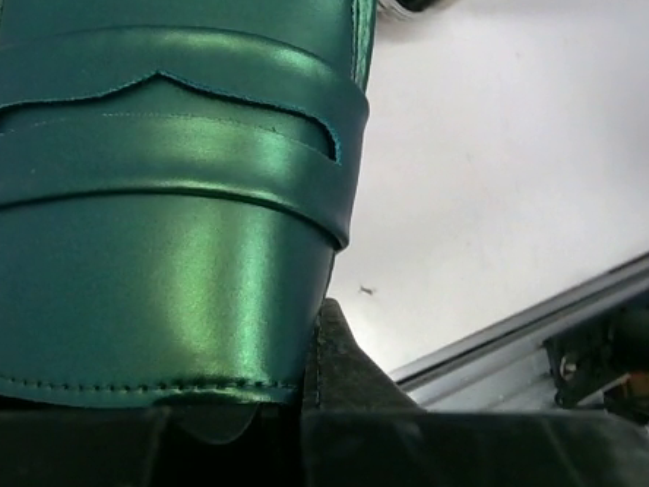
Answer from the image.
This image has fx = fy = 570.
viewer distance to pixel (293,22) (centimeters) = 10
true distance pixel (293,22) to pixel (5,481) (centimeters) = 9
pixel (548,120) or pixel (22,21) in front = pixel (22,21)
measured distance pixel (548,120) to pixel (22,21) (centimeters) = 57
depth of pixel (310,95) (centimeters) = 10
